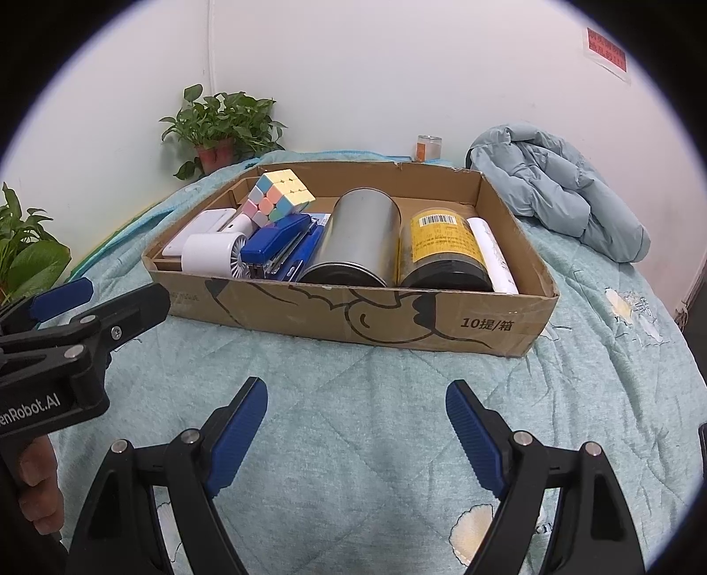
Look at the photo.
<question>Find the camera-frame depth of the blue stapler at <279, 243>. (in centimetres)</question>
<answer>about 25.0 cm</answer>
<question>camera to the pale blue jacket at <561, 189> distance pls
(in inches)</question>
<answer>about 16.8 in</answer>
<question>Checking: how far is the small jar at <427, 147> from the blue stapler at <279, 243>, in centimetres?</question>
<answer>about 85.2 cm</answer>
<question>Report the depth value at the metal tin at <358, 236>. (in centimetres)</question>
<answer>about 23.6 cm</answer>
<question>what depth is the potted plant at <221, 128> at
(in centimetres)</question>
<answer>about 72.7 cm</answer>
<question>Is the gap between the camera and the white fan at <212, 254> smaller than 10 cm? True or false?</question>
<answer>false</answer>
